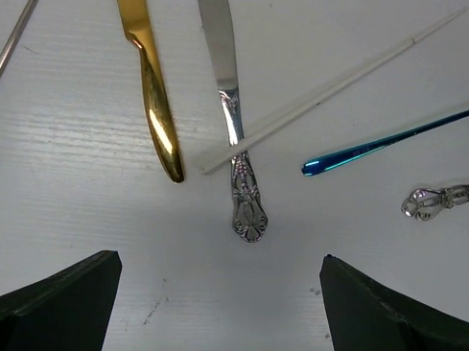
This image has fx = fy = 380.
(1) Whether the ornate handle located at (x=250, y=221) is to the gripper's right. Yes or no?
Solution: Yes.
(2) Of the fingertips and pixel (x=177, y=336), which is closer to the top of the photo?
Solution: The fingertips.
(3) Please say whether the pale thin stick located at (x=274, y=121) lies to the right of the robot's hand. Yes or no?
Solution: Yes.
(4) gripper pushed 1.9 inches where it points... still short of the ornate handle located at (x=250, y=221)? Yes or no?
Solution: Yes.
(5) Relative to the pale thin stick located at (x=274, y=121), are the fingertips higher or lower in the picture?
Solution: Lower.
